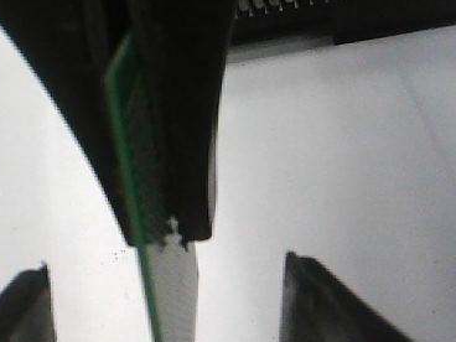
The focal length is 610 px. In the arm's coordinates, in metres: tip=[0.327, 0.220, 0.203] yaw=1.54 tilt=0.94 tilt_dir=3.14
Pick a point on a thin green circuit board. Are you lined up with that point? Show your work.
Thin green circuit board: pixel (167, 264)
Spot straight below the gripper: (170, 309)
Offset right in the image ~ 0.000 m
Offset up in the image ~ 0.007 m
Image right, in the arm's axes = (cos(yaw), sin(yaw)) = (cos(1.54), sin(1.54)) = (0.031, 1.000)
Image up, in the arm's axes = (-sin(yaw), cos(yaw)) = (-1.000, 0.031)
Move = offset right * image right + offset up * image up = 0.000 * (0.031, 1.000) + 0.007 * (-1.000, 0.031) = (-0.007, 0.000) m
Goal = tip + move = (0.327, 0.220) + (-0.007, 0.000) = (0.320, 0.220) m
Length of the move = sqrt((-0.007)**2 + 0.000**2) = 0.007 m
Lined up (within 0.02 m)? 0.007 < 0.02, so yes
